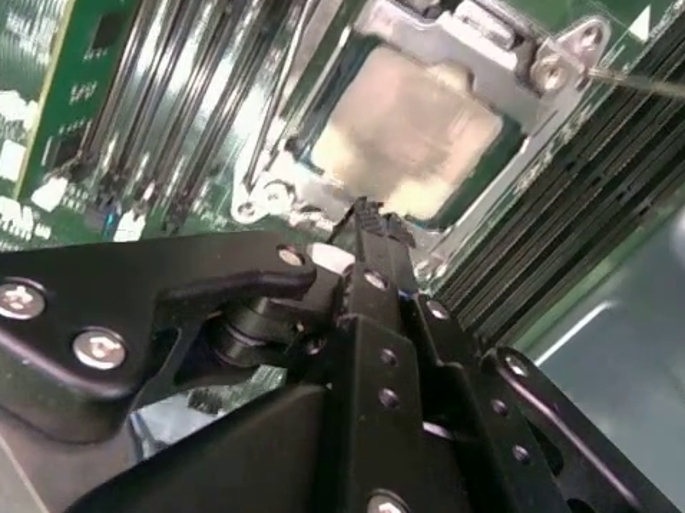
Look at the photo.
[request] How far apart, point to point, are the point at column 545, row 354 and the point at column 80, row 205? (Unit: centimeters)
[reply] About 17.0cm
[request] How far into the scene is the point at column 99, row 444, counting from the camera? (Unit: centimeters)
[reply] About 6.7cm
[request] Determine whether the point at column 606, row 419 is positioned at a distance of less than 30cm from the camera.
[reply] Yes
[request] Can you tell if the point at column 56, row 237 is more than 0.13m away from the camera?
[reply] Yes
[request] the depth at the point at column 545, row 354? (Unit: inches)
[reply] About 8.3in
